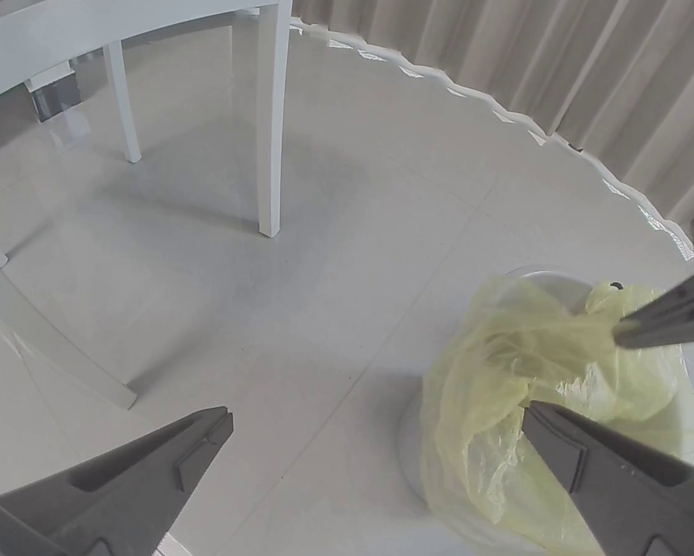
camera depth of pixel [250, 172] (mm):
630
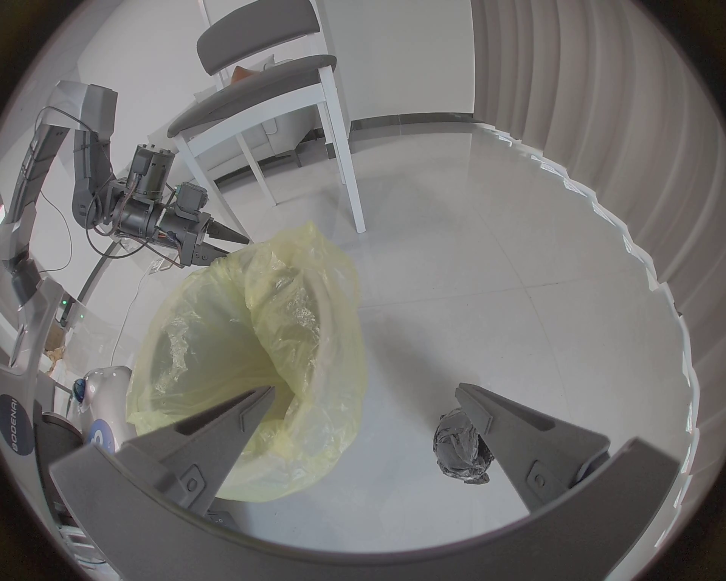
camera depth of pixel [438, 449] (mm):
172
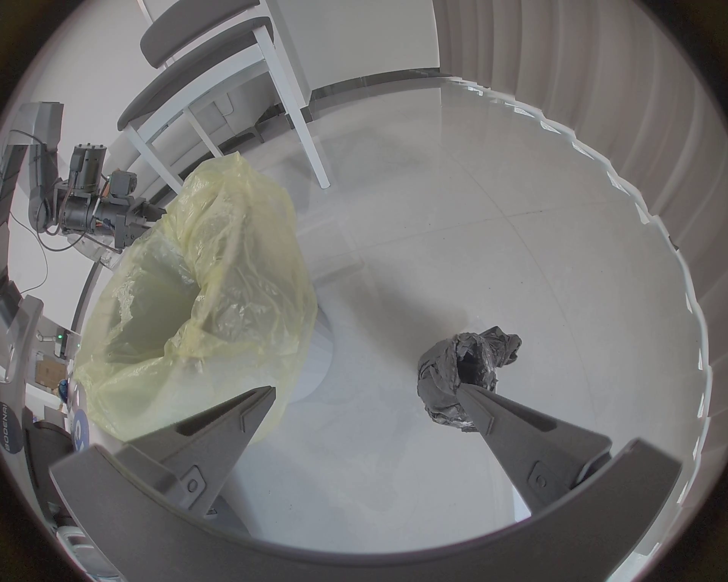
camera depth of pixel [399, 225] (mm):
389
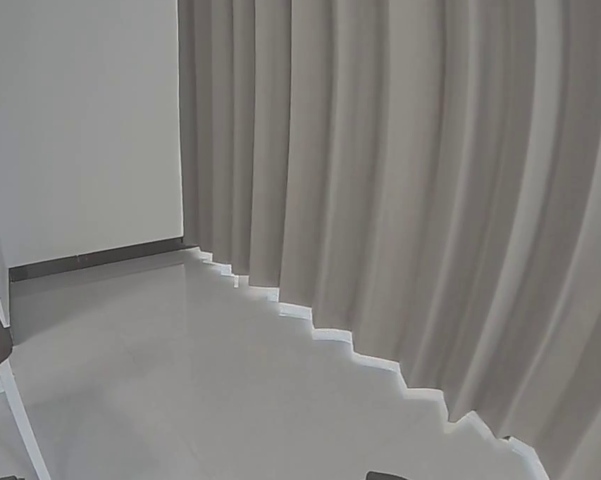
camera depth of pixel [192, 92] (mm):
2017
